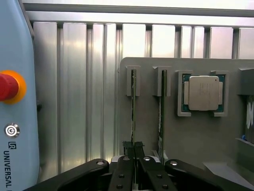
Teleop here, how wide is the square silver processor located at 203,92 so I can set the jaws in centimetres? Format: JSON
Answer:
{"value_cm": 3.8}
Distance of the slatted table located at 79,99 from the lens in centimetres? Format: JSON
Answer:
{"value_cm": 21.4}
distance camera the teach pendant located at 14,99
Give it in centimetres. Format: JSON
Answer:
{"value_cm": 17.2}
